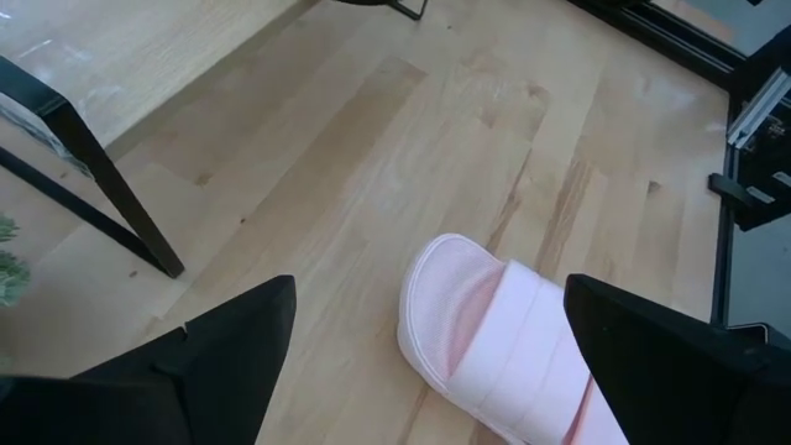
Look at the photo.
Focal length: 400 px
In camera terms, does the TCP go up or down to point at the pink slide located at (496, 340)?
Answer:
Down
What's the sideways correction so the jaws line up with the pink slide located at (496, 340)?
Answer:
Right: 1.9 inches
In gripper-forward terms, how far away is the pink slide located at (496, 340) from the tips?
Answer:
4.2 inches
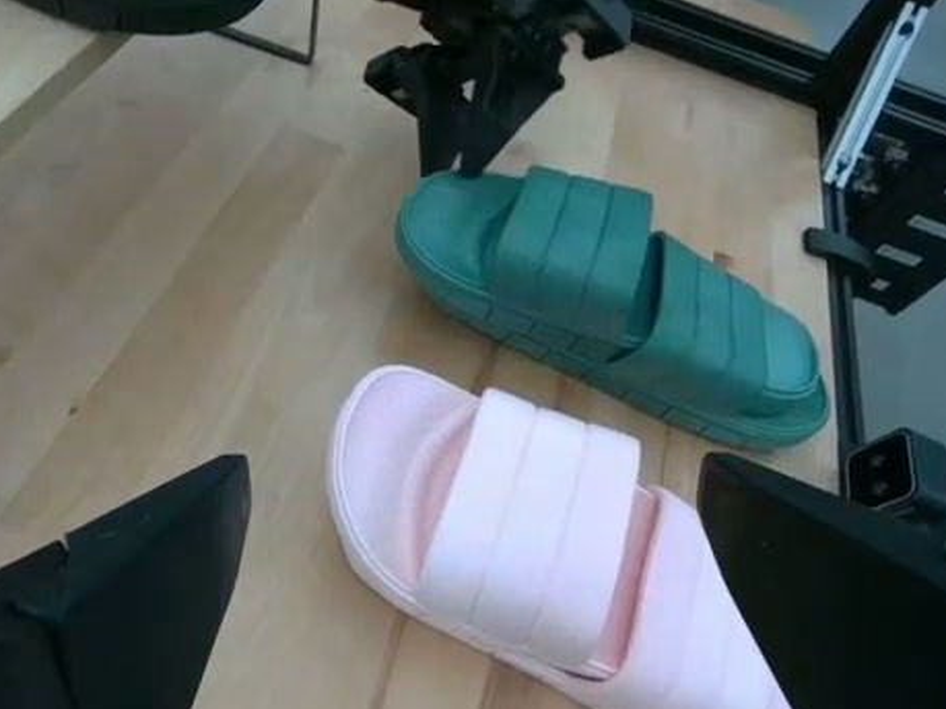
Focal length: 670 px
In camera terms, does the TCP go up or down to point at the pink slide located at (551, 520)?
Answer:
Down
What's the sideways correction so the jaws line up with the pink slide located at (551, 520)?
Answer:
Right: 1.6 inches
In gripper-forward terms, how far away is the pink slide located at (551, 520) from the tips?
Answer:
5.0 inches
